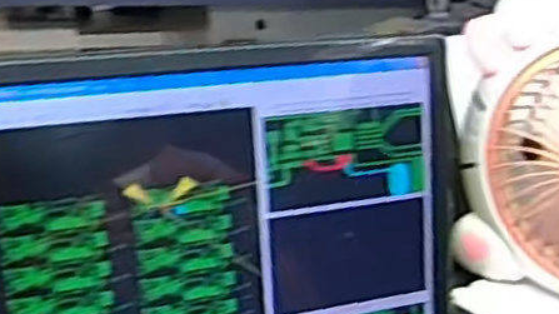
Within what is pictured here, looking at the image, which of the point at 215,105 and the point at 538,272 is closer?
the point at 215,105

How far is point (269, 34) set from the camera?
8.456ft

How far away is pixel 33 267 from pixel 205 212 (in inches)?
4.41

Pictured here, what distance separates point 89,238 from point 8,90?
0.340 ft

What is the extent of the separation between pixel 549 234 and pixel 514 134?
0.332ft

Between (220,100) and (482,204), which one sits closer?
(220,100)

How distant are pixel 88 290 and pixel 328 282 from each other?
0.713 metres

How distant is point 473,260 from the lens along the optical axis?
73.4cm

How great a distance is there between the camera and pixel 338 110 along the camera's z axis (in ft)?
1.970

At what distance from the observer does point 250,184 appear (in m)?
0.597

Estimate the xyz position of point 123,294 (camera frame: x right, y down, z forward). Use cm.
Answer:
(-10.2, 9.0, 57.7)

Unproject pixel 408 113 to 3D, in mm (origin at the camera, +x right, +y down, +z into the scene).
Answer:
(93, -31, 616)

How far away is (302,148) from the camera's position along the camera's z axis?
1.938 ft

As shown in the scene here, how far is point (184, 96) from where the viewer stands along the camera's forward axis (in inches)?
22.09

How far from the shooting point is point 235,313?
59.8 centimetres

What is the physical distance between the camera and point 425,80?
1.975 ft

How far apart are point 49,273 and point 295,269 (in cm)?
72.3

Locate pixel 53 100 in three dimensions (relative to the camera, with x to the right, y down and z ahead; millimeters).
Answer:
(-136, -34, 538)

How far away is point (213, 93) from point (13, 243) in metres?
0.154

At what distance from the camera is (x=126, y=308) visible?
0.577 m
